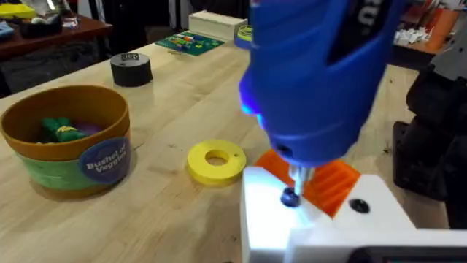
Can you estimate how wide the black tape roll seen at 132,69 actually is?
That'd be about 80mm.
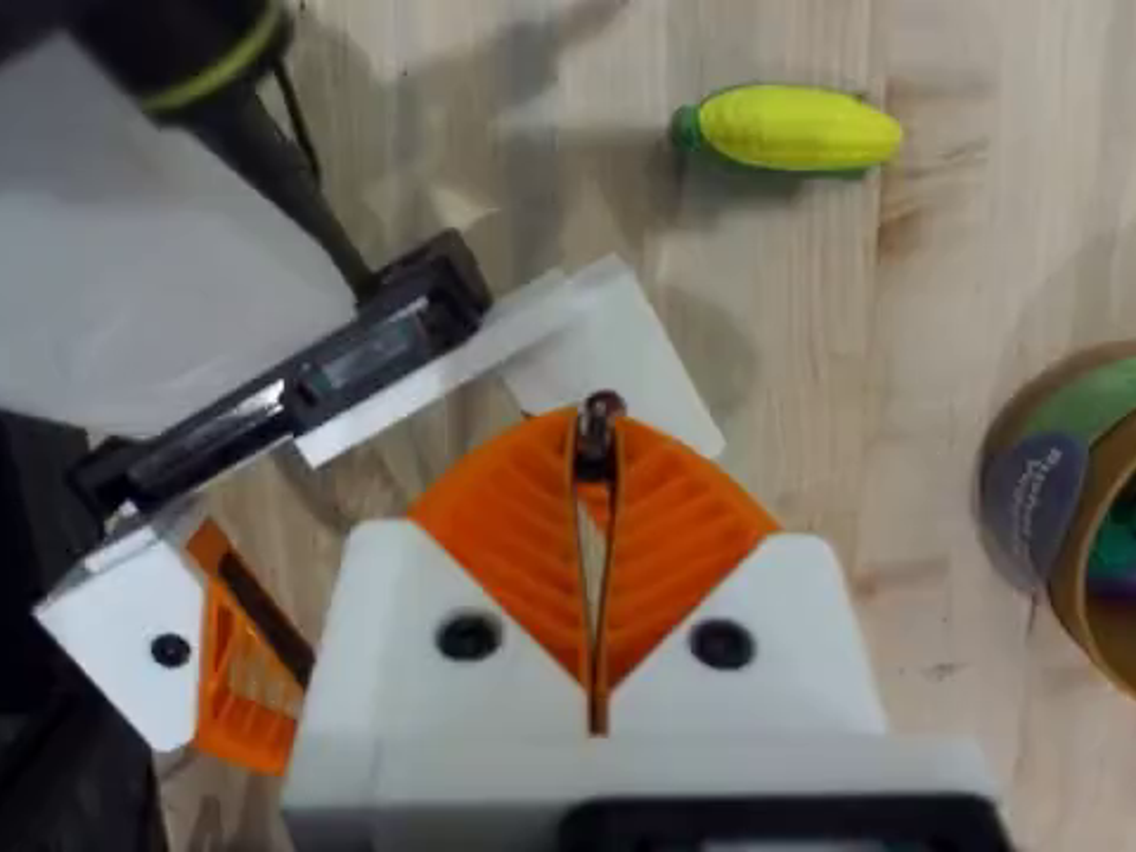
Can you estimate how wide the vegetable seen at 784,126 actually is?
That'd be about 33mm.
